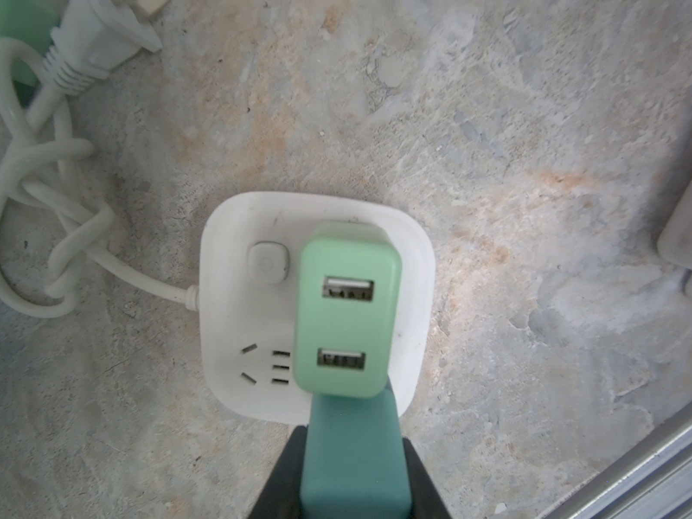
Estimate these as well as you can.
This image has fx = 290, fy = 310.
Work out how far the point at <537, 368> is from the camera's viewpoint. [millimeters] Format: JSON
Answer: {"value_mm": 155}
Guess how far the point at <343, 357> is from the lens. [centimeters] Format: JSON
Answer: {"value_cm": 8.4}
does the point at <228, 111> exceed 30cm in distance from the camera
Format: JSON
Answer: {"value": false}
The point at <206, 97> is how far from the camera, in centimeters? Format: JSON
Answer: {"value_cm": 13.5}
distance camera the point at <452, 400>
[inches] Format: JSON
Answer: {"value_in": 6.3}
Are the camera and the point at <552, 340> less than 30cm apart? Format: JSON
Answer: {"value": true}
